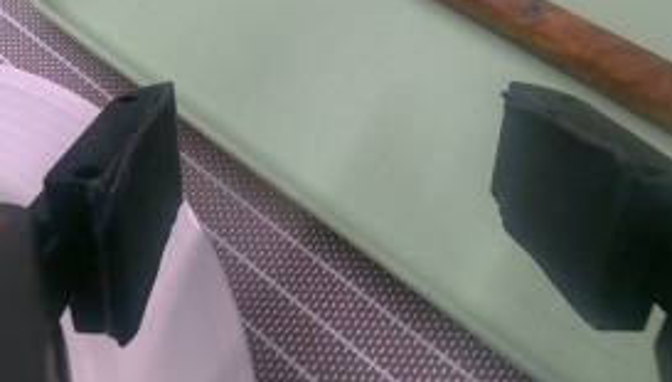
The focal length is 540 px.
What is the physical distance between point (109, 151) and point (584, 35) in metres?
0.14

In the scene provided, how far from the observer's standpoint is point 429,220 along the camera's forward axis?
5.91 inches

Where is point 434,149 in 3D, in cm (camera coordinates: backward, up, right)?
(-15.8, 1.2, 2.8)

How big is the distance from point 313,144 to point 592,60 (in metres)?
0.08

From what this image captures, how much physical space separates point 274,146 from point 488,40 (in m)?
0.07

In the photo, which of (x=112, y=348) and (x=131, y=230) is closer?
(x=131, y=230)

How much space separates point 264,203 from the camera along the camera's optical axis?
0.16 m

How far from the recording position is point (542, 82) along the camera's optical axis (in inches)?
6.45

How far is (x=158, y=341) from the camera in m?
0.12

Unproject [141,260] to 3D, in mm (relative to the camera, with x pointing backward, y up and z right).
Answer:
(-87, -11, -32)

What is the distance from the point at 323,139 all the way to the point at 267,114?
0.02 meters

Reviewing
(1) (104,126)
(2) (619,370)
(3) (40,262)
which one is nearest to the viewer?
(3) (40,262)

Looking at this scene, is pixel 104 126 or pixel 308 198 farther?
pixel 308 198

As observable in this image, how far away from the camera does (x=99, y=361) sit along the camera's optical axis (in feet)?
0.42

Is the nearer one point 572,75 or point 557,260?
point 557,260

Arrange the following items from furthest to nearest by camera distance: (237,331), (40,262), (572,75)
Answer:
(572,75) > (237,331) > (40,262)

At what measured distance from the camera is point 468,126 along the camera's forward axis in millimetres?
160

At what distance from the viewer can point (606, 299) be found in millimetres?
86

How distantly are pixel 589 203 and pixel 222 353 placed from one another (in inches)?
2.92

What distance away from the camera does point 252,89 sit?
167 millimetres

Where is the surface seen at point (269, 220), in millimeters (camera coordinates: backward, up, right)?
(-155, -8, -19)

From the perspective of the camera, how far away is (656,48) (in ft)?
0.54

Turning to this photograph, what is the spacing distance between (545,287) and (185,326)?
0.09 meters
